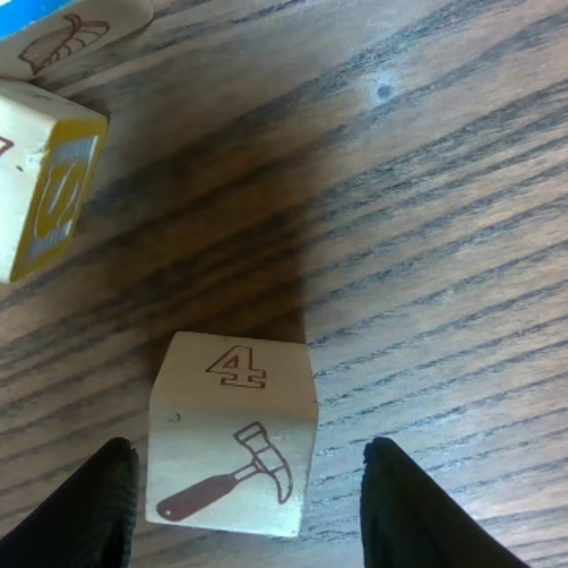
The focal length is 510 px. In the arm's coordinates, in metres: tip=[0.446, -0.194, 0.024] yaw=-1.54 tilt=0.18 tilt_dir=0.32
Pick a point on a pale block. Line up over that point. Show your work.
Pale block: pixel (231, 434)
Spot straight below the gripper: (236, 466)
Gap right in the picture ≈ -0.001 m
Gap up in the picture ≈ 0.008 m
Picture right, in the arm's axes = (cos(yaw), sin(yaw)) = (cos(-1.54), sin(-1.54)) = (0.031, -1.000)
Picture up, in the arm's axes = (-sin(yaw), cos(yaw)) = (1.000, 0.031)
Move = gap right * picture right + gap up * picture up = -0.001 * (0.031, -1.000) + 0.008 * (1.000, 0.031) = (0.008, 0.001) m
Goal = tip + move = (0.446, -0.194) + (0.008, 0.001) = (0.454, -0.193) m
Length of the move = sqrt(0.008^2 + 0.001^2) = 0.008 m
Lined up to begin with (within 0.02 m)? 0.008 < 0.02, so yes
